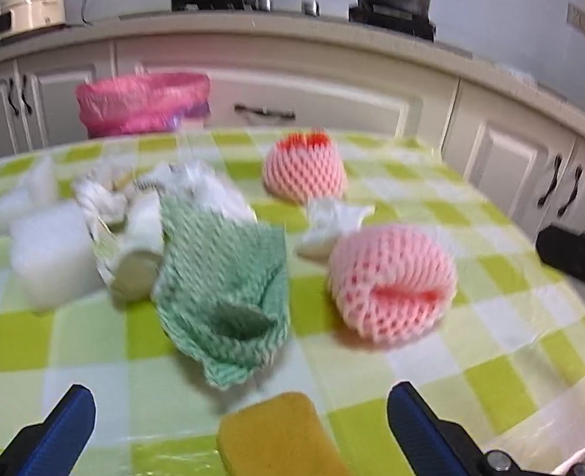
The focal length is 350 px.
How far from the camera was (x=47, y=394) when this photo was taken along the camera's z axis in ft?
0.53

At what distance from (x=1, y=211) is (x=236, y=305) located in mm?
274

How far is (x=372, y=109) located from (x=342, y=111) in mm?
61

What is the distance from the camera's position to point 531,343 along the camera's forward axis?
0.26 m

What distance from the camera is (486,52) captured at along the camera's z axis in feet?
3.17

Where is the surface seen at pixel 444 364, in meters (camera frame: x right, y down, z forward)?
(0.114, 0.087, 0.229)

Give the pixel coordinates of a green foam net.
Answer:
(227, 279)

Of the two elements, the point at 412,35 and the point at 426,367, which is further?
the point at 412,35

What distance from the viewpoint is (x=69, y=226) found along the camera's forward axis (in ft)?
0.73

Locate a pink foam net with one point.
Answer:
(393,284)

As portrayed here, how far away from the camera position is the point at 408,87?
61.3 cm

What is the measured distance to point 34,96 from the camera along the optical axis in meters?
0.77

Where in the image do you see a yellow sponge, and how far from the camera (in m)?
[287,465], 0.132 m

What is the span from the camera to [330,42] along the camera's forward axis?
59.1 cm

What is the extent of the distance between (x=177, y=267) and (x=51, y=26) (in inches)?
54.39

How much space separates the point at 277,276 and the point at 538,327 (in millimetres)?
262

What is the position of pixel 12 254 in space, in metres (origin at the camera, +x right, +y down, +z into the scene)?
(-0.192, 0.005, 0.190)

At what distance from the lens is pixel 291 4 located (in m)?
1.04

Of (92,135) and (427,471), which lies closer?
(427,471)

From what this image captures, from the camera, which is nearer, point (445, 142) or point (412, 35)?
point (445, 142)
